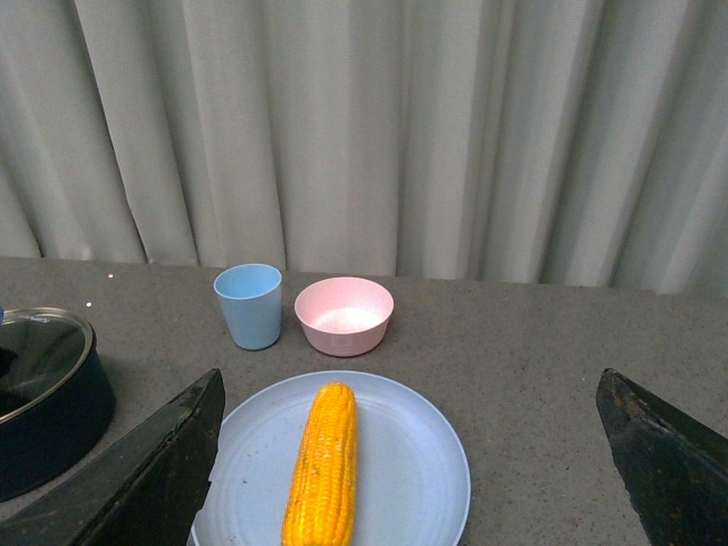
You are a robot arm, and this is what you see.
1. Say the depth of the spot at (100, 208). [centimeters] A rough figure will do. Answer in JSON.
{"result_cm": 69}
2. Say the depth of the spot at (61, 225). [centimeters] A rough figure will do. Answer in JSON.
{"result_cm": 73}
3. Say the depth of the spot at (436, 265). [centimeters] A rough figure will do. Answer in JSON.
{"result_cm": 71}
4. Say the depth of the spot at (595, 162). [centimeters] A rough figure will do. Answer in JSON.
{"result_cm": 62}
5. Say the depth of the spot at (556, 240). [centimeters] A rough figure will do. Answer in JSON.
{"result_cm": 70}
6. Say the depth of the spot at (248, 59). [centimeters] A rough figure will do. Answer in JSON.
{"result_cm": 56}
